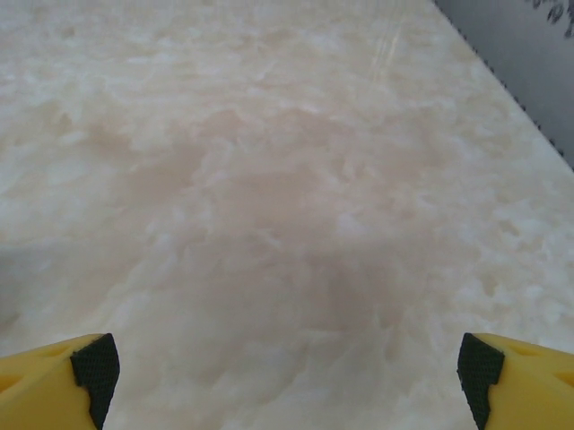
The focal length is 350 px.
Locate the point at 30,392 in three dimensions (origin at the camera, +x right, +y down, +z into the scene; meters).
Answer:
(-0.048, 0.032, 0.065)

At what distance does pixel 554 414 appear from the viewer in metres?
0.06

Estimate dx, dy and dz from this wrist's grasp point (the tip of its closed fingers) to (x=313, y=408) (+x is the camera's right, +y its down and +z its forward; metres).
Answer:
(0.012, 0.057, 0.077)

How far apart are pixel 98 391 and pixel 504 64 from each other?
15.96 inches

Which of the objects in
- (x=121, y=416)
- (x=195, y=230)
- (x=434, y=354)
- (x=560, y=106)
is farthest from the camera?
(x=560, y=106)

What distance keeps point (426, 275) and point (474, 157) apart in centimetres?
11.4

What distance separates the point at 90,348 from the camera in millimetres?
83

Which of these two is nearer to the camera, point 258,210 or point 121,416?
point 121,416

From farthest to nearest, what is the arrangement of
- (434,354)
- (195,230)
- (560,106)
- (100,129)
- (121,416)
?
(560,106)
(100,129)
(195,230)
(434,354)
(121,416)

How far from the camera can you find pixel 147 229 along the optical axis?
0.21m

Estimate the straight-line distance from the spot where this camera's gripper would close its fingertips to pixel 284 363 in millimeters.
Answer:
95

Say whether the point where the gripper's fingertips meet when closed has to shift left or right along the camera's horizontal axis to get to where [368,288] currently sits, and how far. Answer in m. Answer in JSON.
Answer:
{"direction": "right", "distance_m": 0.046}

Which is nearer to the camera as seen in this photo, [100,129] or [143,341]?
[143,341]

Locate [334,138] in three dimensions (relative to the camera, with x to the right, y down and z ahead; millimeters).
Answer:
(35, -60, 265)

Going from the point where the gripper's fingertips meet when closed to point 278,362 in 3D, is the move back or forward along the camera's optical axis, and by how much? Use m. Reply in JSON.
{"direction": "forward", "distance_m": 0.086}

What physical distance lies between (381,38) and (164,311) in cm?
31.4

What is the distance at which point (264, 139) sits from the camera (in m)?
0.26

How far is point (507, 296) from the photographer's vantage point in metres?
0.21

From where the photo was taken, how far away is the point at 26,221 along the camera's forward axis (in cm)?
21.1

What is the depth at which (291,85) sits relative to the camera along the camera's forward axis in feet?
0.96

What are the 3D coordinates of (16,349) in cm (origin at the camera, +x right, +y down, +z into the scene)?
(-13.5, 6.5, 17.4)

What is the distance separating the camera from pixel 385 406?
173 mm

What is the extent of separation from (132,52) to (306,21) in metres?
0.17

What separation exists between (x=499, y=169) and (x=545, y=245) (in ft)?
0.21

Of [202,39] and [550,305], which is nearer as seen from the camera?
[550,305]

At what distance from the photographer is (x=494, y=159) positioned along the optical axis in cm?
26.5

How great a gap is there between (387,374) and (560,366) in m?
0.12
